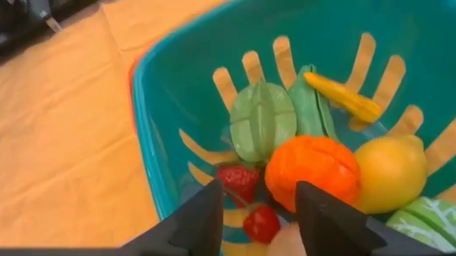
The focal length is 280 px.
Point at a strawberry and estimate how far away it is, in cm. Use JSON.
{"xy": [238, 179], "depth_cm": 19.4}
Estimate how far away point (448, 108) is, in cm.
15.0
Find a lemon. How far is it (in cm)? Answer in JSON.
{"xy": [390, 172], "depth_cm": 15.3}
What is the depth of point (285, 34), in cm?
20.9
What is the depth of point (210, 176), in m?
0.20
